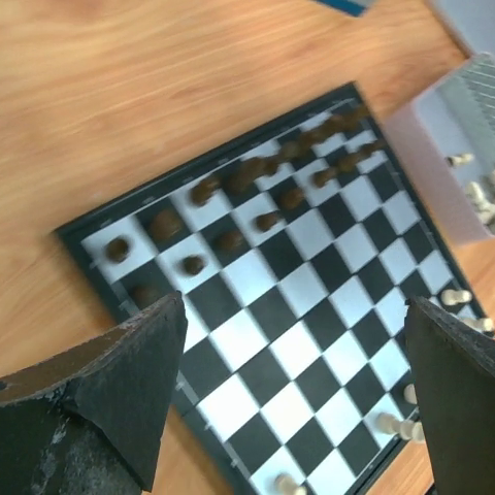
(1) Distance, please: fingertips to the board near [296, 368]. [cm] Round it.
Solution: 23 cm away.
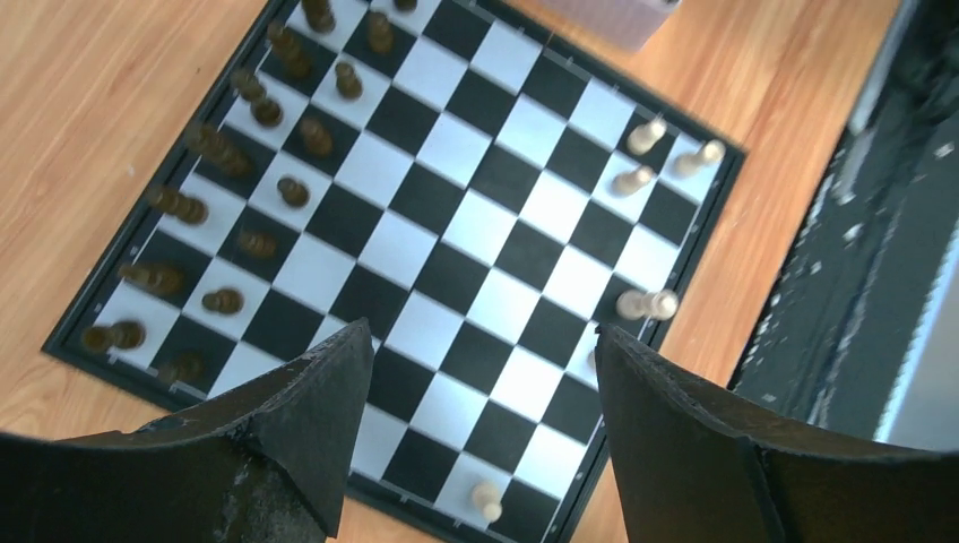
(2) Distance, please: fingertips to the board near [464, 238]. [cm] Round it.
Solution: 16 cm away.
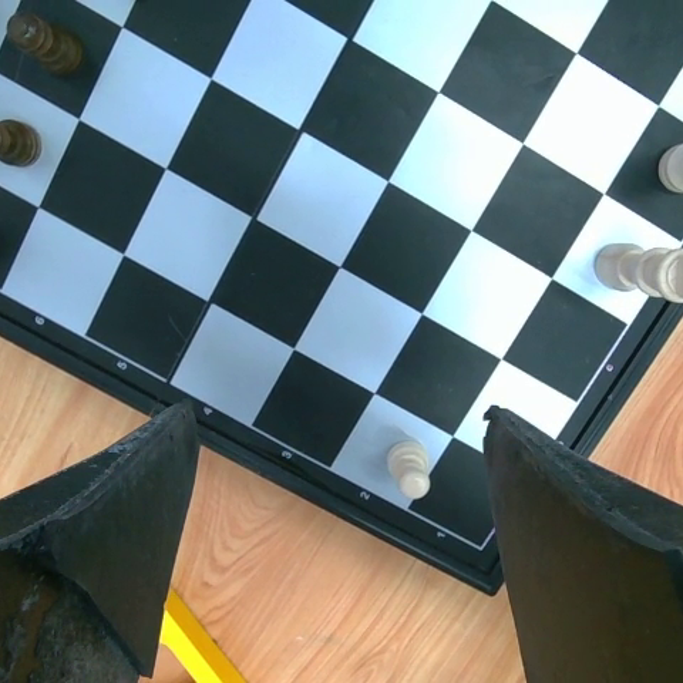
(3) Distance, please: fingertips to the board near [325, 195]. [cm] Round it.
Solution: 11 cm away.
